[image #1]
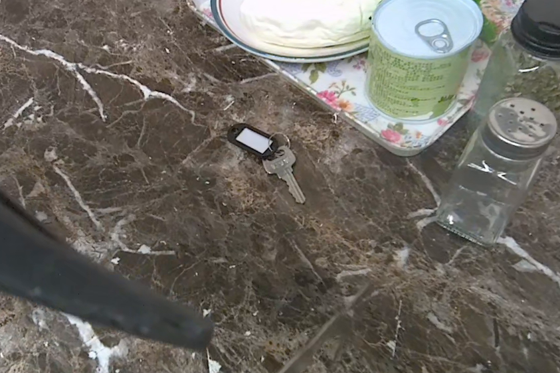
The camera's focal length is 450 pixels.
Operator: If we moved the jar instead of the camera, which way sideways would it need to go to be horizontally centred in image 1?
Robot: left
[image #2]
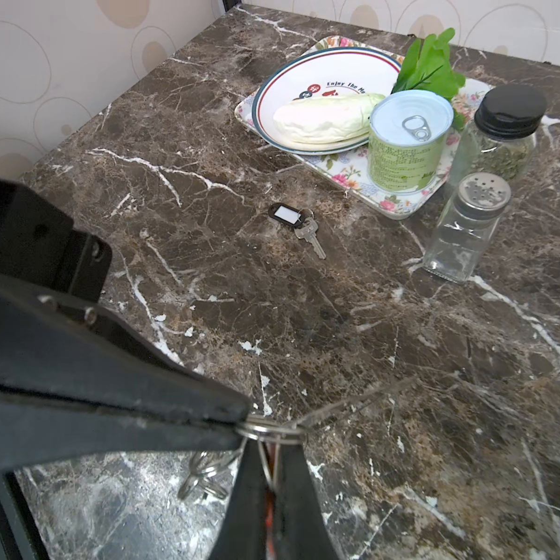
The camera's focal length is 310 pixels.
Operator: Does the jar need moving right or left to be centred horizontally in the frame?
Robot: left
